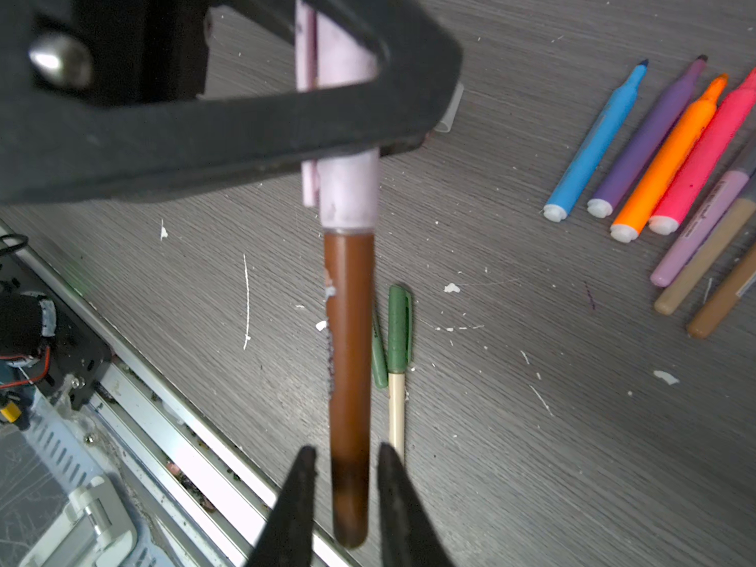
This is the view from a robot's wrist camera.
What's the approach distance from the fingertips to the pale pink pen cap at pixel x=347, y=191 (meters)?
0.007m.

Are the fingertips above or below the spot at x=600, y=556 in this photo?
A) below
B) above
B

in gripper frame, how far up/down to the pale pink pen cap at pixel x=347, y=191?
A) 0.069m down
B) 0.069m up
B

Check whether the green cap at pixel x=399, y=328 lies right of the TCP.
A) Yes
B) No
A

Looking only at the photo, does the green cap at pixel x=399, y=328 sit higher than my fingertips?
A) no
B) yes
B

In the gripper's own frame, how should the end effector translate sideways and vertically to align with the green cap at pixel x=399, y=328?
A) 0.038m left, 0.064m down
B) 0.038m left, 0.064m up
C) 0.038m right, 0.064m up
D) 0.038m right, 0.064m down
D

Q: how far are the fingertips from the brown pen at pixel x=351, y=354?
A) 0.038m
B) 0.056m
A

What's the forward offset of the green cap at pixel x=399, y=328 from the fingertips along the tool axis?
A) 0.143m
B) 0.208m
A

